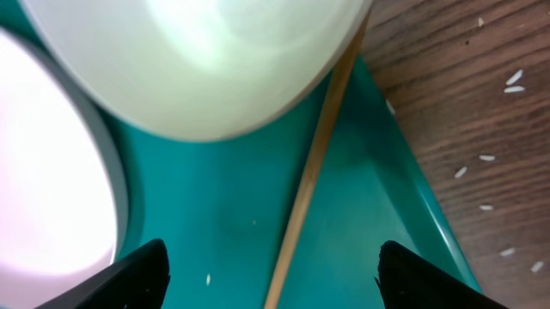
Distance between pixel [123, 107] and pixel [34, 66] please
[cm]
7.0 cm

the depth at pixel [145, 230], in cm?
16.8 cm

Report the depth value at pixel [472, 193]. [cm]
12.4 cm

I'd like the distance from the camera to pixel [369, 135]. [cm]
12.6 cm

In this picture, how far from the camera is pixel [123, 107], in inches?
4.0 in

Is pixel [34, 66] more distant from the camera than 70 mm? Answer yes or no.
yes

